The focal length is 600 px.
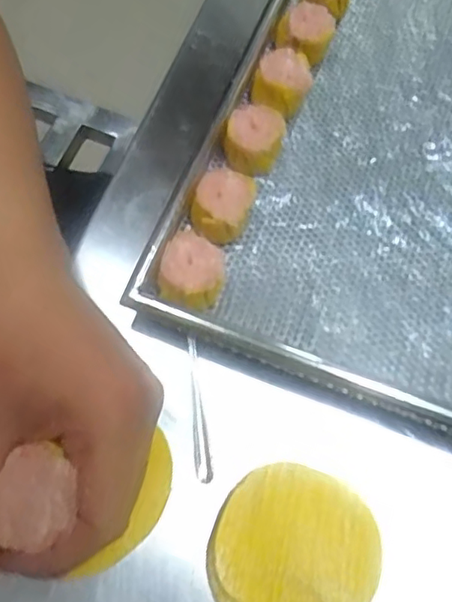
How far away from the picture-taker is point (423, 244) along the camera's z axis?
373 millimetres

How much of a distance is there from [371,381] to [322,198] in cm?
12.7

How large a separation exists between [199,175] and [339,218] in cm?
9.5

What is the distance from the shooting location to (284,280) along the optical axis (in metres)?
0.359

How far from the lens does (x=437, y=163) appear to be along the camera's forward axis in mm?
391

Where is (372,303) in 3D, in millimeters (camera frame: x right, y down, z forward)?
(87, 1, 357)

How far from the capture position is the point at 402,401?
0.318 meters

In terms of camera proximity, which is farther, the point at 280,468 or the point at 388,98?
the point at 388,98

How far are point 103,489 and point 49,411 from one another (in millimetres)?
34

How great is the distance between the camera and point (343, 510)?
0.318 m

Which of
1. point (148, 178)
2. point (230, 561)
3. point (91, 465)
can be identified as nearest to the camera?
point (91, 465)

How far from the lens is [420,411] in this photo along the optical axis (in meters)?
0.318

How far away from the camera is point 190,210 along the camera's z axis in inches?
13.54

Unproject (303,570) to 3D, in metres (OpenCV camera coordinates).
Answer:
(0.038, 0.129, 0.310)

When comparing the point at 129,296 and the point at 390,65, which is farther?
the point at 390,65

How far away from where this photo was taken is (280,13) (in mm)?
416

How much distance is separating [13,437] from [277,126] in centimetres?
23.5

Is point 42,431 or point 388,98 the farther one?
point 388,98

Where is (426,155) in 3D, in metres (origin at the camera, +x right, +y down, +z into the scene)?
(0.136, -0.098, 0.392)

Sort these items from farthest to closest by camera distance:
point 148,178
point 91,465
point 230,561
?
1. point 148,178
2. point 230,561
3. point 91,465

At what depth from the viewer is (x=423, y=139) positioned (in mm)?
395

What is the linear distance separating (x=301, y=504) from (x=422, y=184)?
0.212 metres

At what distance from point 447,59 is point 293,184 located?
160mm
